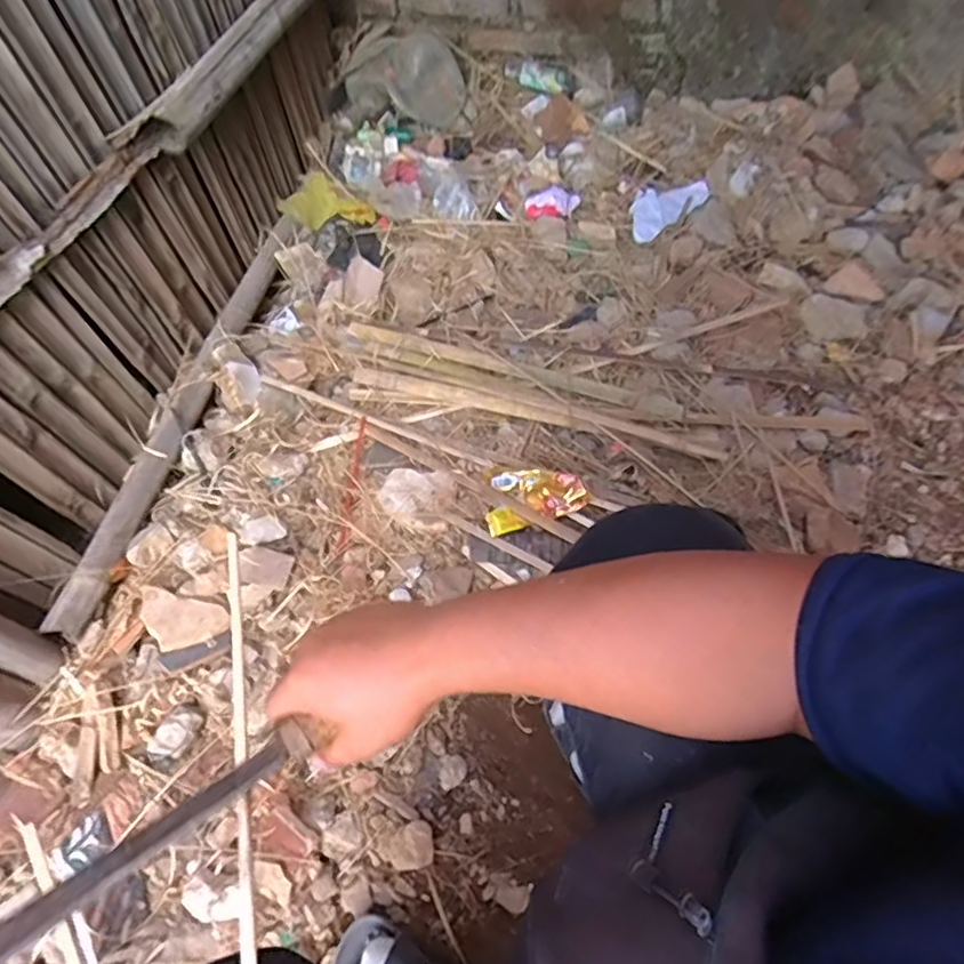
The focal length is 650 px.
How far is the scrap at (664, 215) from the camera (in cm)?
123.7
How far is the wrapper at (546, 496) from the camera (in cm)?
92.6
